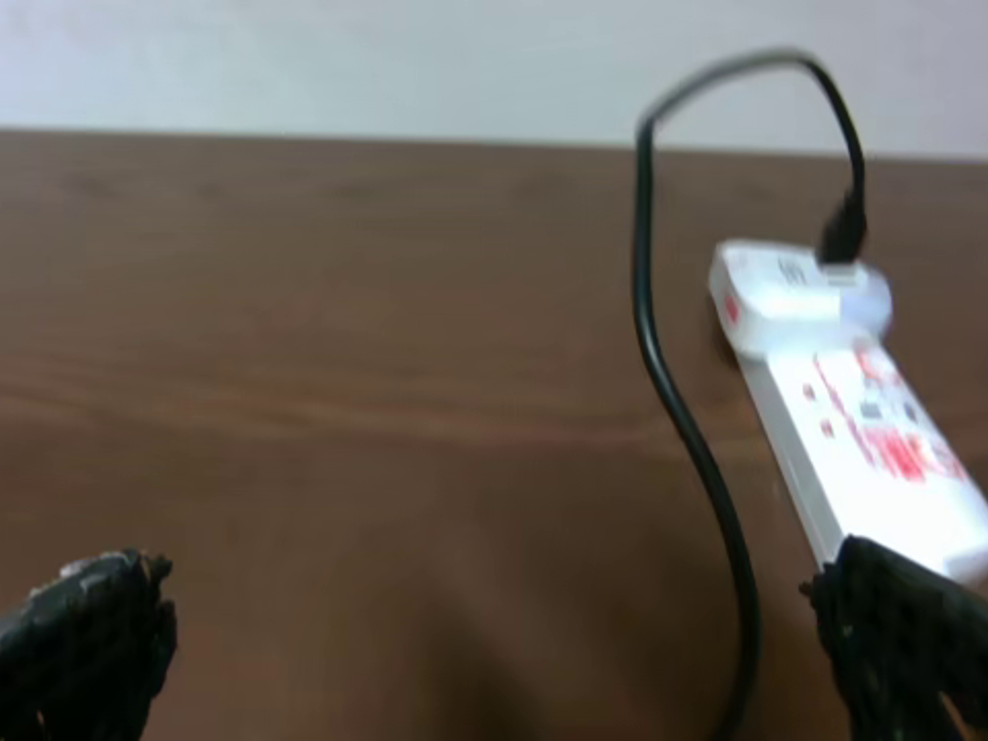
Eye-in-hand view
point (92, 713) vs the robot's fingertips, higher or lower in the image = lower
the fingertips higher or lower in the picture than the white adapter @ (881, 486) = lower
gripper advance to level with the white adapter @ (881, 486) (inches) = 5
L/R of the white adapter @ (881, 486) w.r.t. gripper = right
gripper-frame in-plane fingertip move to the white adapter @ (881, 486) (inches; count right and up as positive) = (6, -3)
